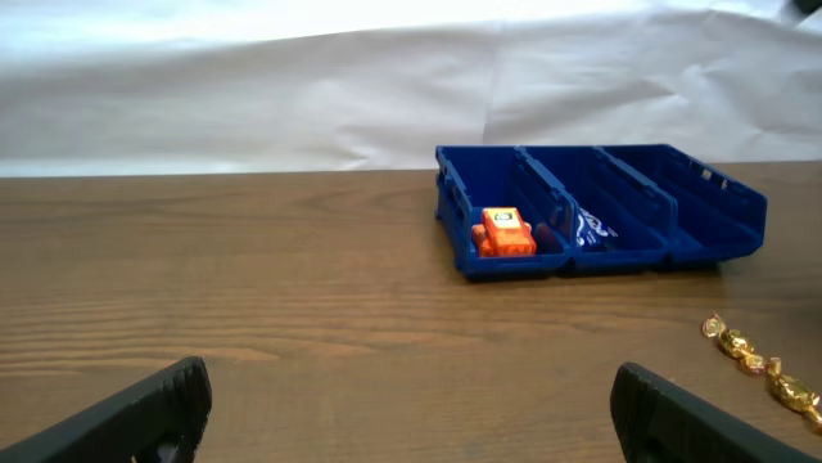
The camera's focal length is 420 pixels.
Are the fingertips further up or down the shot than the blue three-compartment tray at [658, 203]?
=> The fingertips are further down in the shot.
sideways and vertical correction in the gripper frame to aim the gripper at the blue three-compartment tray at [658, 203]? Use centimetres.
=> Shift 22.6 centimetres to the right and 7.9 centimetres down.
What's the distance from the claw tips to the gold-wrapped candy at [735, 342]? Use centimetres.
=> Around 35.3 centimetres to the gold-wrapped candy at [735, 342].
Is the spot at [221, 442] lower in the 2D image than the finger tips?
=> Yes.
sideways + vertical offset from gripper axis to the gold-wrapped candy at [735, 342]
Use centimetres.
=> The in-plane displacement from the gripper axis to the gold-wrapped candy at [735, 342] amounts to 25.1 centimetres to the right and 14.9 centimetres down.
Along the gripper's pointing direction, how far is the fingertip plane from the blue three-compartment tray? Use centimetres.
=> Close to 31.2 centimetres.
